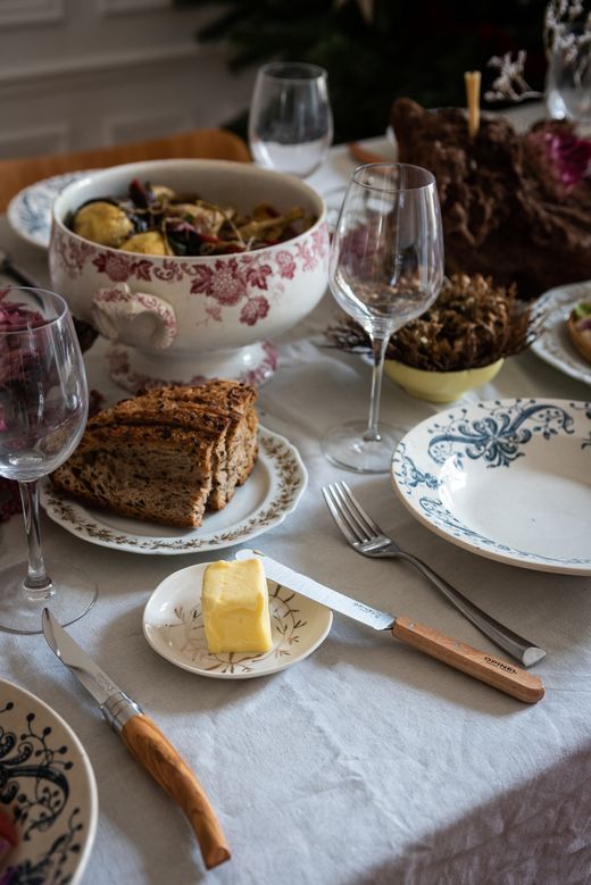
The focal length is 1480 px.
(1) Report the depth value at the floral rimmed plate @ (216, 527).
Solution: 985 millimetres.
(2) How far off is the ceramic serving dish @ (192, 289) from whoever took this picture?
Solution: 1061 millimetres.
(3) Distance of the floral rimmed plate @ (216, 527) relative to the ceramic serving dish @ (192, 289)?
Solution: 184 millimetres.
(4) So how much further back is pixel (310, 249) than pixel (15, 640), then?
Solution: 201 millimetres.
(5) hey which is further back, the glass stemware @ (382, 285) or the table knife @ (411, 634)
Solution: The glass stemware.
